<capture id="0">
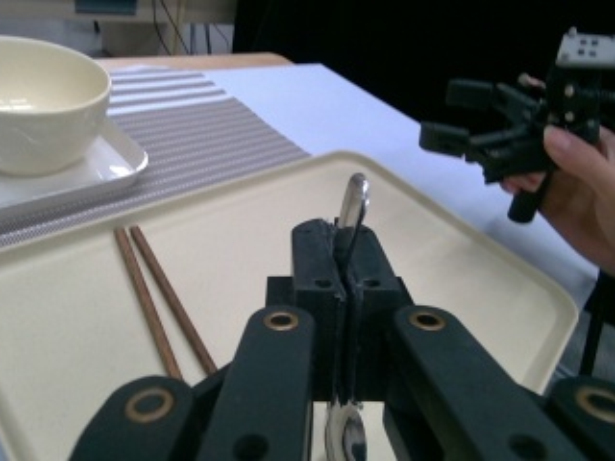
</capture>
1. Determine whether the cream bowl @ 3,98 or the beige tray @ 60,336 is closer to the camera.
The beige tray.
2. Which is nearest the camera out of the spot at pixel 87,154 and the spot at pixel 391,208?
The spot at pixel 87,154.
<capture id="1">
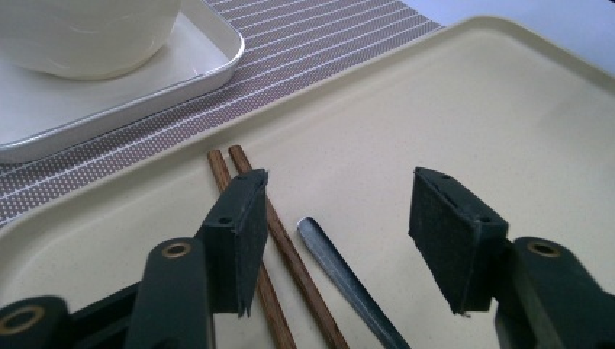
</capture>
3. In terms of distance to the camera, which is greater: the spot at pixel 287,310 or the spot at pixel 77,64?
The spot at pixel 77,64.
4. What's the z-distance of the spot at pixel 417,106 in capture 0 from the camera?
~132.9 cm.
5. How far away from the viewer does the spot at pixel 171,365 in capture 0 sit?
~21.7 cm.
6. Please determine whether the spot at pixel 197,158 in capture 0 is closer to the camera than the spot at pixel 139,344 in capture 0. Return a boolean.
False
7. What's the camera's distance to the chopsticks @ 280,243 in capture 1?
~13.3 cm.
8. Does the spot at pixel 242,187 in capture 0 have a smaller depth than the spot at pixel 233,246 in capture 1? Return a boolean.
False
